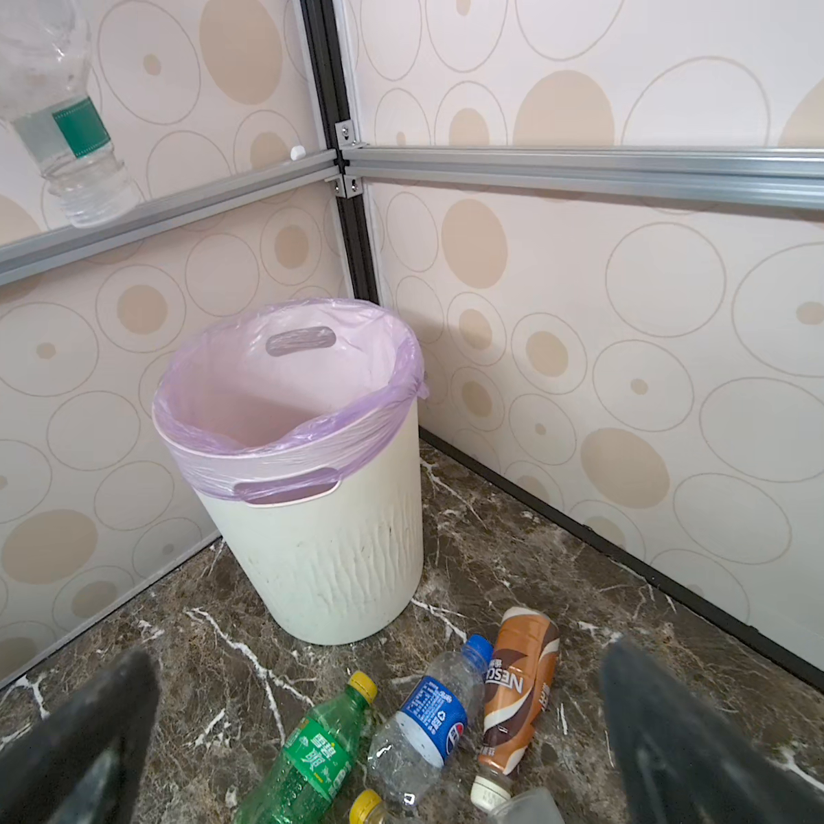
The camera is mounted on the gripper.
(1) The bin seen at <325, 557>: how far in front of the fingers, along the direction the hand points?
1: 0.274 m
2: 0.569 m
Solution: 1
(2) Estimate the left/right move needed to align the gripper with the bin seen at <325, 557>.
1: left: 0.046 m
2: right: 0.046 m
Solution: 1
